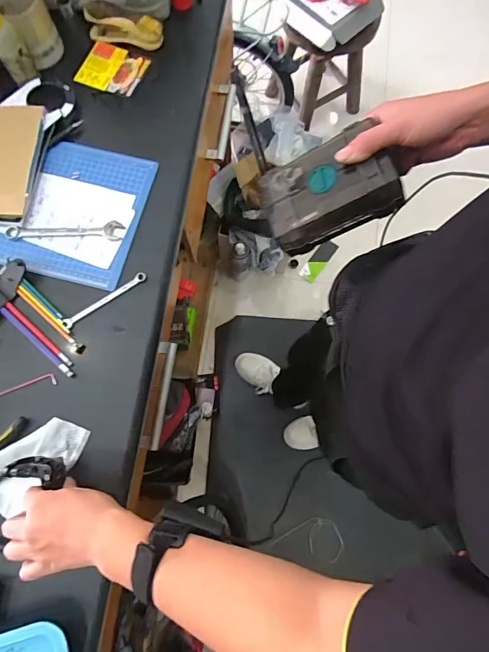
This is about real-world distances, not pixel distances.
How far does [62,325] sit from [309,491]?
1.126 m

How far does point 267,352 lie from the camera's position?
1.459 metres

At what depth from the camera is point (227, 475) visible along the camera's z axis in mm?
1295

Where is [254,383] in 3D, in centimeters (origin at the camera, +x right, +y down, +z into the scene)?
(3.5, 19.7, 133.7)

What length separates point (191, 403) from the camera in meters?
1.189

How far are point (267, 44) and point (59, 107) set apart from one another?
0.874 m

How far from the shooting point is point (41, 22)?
0.623 meters

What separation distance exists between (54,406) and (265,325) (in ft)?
3.285

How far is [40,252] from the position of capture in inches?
22.95

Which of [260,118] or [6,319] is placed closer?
[6,319]

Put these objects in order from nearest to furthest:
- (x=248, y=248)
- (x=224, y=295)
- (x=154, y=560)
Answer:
1. (x=154, y=560)
2. (x=248, y=248)
3. (x=224, y=295)

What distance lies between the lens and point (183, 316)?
1.243 metres

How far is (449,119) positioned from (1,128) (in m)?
0.632

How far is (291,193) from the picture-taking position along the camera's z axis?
437 mm

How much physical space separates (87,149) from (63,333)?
1.009ft

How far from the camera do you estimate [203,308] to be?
4.501 ft

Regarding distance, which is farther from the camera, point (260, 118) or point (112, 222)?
point (260, 118)

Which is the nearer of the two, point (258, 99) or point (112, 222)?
point (112, 222)

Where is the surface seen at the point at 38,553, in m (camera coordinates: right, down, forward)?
(-0.214, 0.236, 0.402)

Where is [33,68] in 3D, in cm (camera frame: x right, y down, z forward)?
(-34.7, -42.3, 63.6)

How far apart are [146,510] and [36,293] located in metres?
0.812

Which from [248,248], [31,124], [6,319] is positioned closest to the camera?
[6,319]

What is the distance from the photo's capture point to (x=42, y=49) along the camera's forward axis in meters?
0.639
